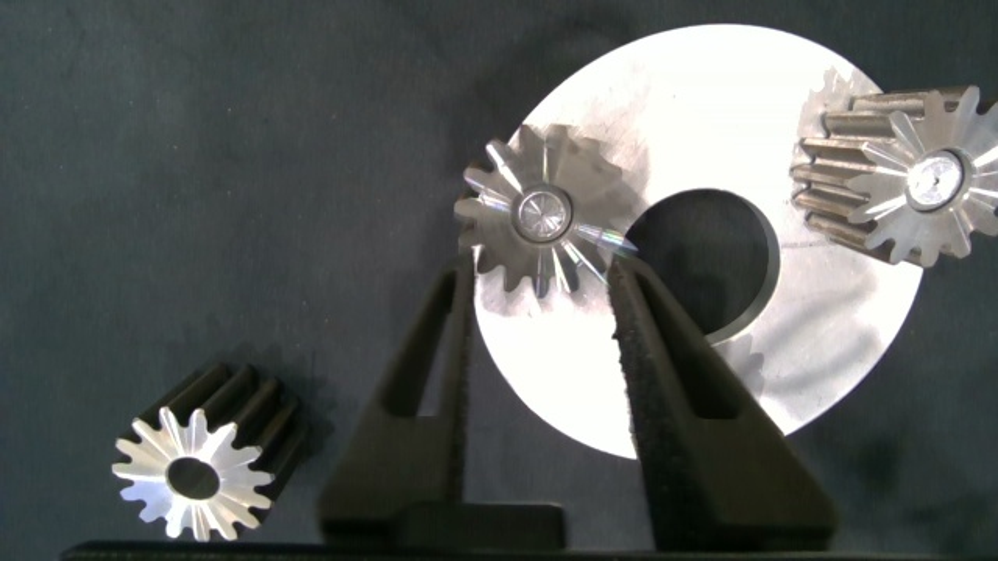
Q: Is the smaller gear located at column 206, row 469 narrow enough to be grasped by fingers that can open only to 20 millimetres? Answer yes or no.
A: no
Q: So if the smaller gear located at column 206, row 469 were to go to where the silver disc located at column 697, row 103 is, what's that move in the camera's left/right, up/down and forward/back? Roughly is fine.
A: right: 146 millimetres, then up: 108 millimetres, then back: 13 millimetres
